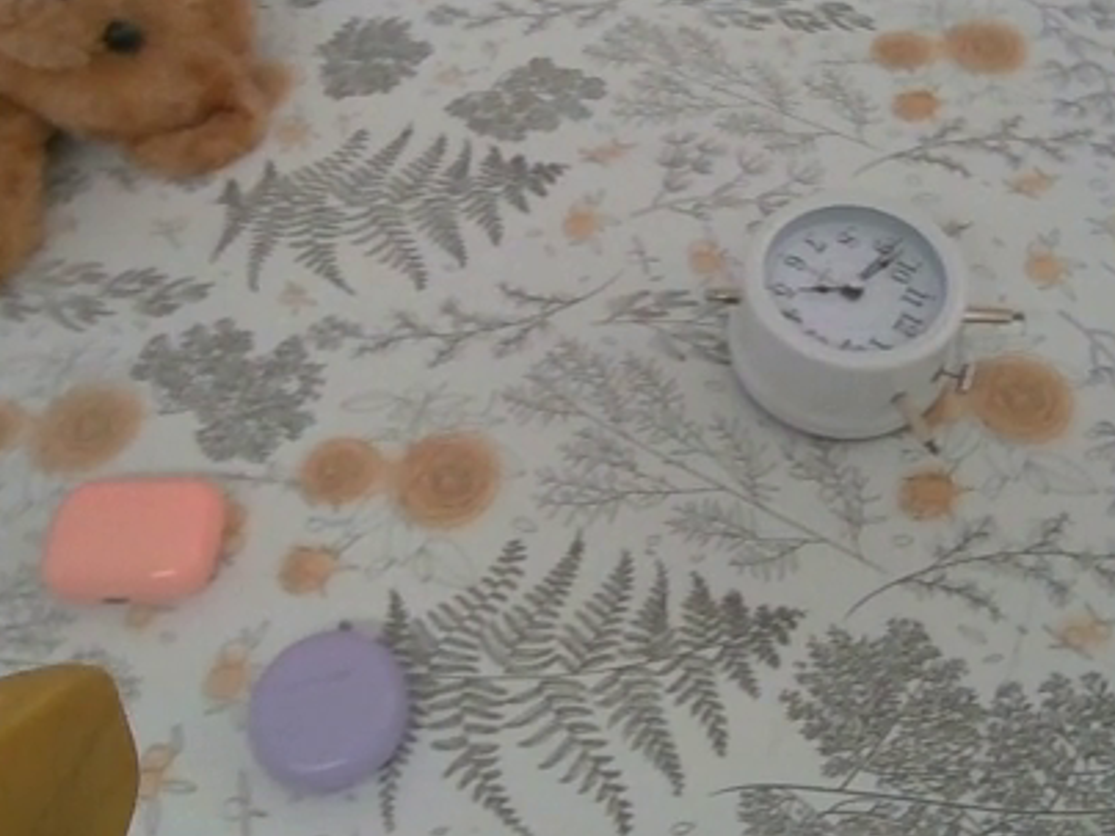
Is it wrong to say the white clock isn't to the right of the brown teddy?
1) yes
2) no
1)
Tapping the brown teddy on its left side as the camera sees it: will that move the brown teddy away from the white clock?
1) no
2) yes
1)
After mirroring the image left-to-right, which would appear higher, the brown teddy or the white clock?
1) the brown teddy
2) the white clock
1)
